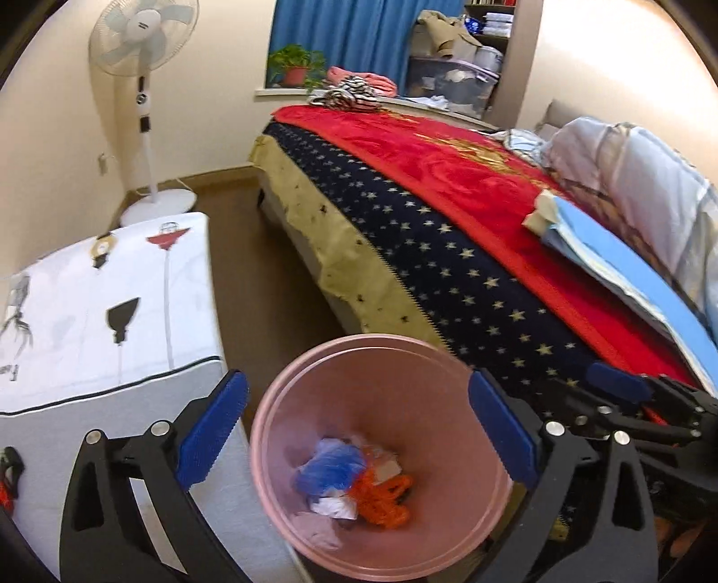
how far away is the spot at pixel (429,316) from the camera in this shot
Answer in inches. -> 12.3 inches.
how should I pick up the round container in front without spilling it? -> Grip it firmly by the rim and keep it upright while lifting so the contents stay inside.
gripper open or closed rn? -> Open
Taking 6 inches as the threshold, is the spot at pixel (473,230) beyond it from the camera? -> Yes.
I'm trying to figure out if the spot at pixel (354,462) or the pink bin at pixel (382,453) is closer to the camera. Which? -> The spot at pixel (354,462).
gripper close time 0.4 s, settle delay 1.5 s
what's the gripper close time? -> The gripper close time is 0.4 s.
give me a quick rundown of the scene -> It's a bedroom with a bed covered in red, navy star-patterned and gold fabric, and a white standing fan in the far corner. In front of the camera is a pink round bin with some crumpled blue, white and orange stuff at the bottom. There's also a surface with a white and grey printed cloth on the left, and a potted plant by the blue curtain.
How much distance separates the camera from the spot at pixel (166,280) (inches)? -> 11.4 inches.
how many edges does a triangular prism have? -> 9 edges
